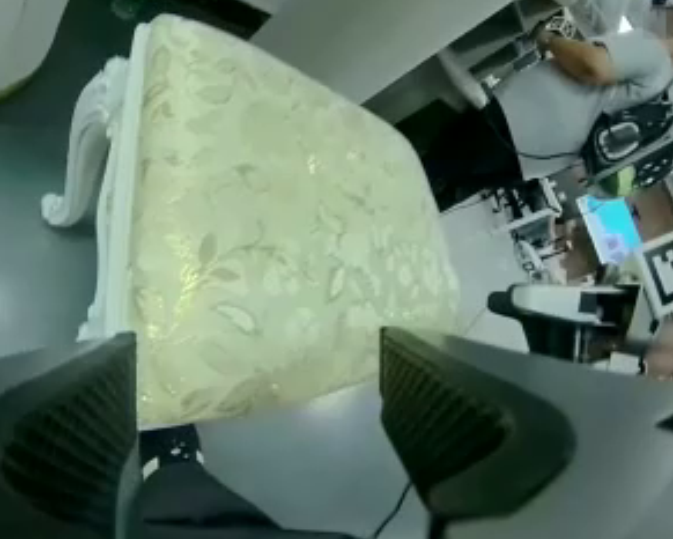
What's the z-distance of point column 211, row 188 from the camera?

18.1 centimetres

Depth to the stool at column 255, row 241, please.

19.6 centimetres

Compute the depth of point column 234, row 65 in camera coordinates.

20.6 centimetres

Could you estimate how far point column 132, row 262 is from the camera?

14.9 centimetres

